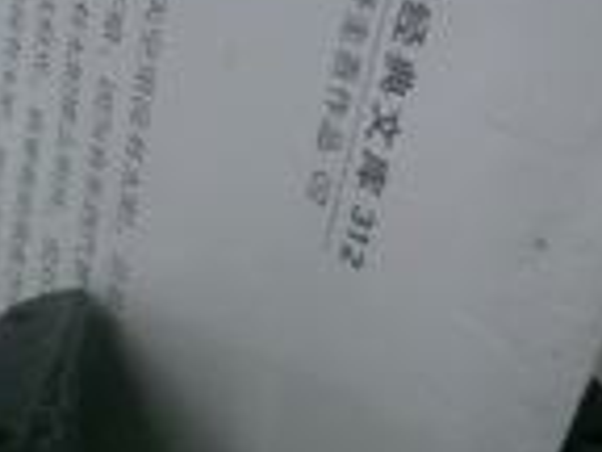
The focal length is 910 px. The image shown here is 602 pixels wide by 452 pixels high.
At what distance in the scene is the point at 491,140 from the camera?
0.073 metres

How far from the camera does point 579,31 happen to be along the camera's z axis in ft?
0.227

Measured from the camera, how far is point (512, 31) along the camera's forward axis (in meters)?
0.072

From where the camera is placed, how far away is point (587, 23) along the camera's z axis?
69mm

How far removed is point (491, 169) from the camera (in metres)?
0.073

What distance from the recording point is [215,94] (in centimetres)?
8.8
